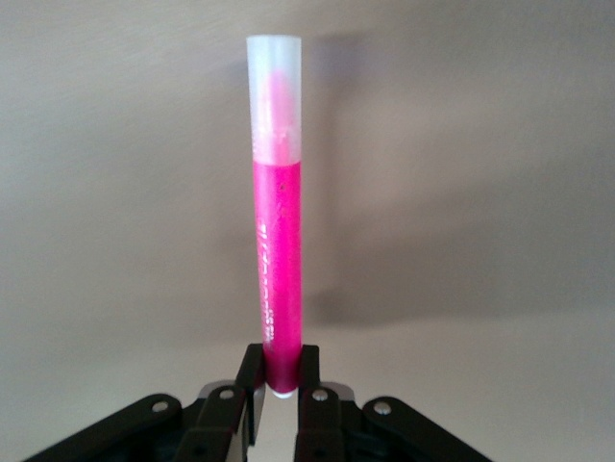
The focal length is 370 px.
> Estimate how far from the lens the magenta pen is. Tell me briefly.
100mm, roughly.
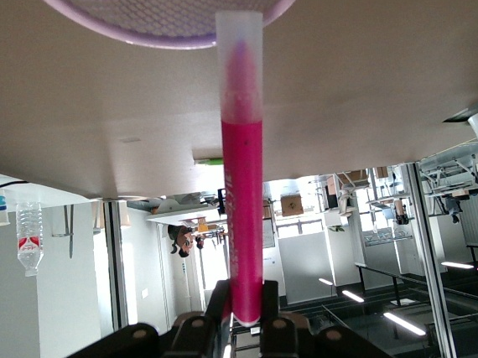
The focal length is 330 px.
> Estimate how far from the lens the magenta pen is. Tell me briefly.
98mm, roughly.
